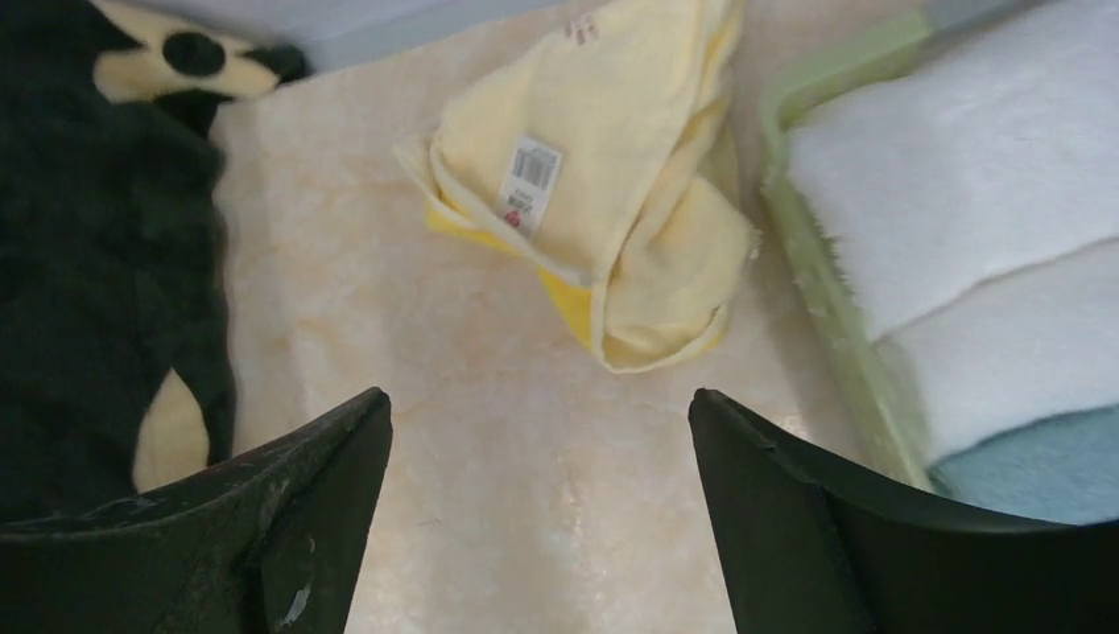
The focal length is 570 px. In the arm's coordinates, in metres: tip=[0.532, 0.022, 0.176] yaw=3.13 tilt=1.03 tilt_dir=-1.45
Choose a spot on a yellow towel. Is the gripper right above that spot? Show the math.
Yellow towel: at (573, 168)
Spot straight below the gripper: (612, 404)
Error right in the image ~ -0.011 m
Error up in the image ~ 0.108 m
Image right, in the arm's axes = (cos(yaw), sin(yaw)) = (cos(3.13), sin(3.13)) = (-1.000, 0.012)
Image up, in the arm's axes = (-sin(yaw), cos(yaw)) = (-0.012, -1.000)
Move = error right * image right + error up * image up = -0.011 * (-1.000, 0.012) + 0.108 * (-0.012, -1.000) = (0.010, -0.108) m
New position = tip + move = (0.532, 0.022) + (0.010, -0.108) = (0.542, -0.086) m
Length of the move = sqrt(0.010**2 + (-0.108)**2) = 0.108 m
Lined up (within 0.02 m)? 0.108 >= 0.02, so no
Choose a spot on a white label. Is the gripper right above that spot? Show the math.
White label: at (533, 171)
Spot straight below the gripper: (612, 404)
Error right in the image ~ -0.031 m
Error up in the image ~ 0.109 m
Image right, in the arm's axes = (cos(yaw), sin(yaw)) = (cos(3.13), sin(3.13)) = (-1.000, 0.012)
Image up, in the arm's axes = (-sin(yaw), cos(yaw)) = (-0.012, -1.000)
Move = error right * image right + error up * image up = -0.031 * (-1.000, 0.012) + 0.109 * (-0.012, -1.000) = (0.030, -0.109) m
New position = tip + move = (0.532, 0.022) + (0.030, -0.109) = (0.562, -0.087) m
Length of the move = sqrt(0.030**2 + (-0.109)**2) = 0.113 m
Lined up (within 0.02 m)? 0.113 >= 0.02, so no
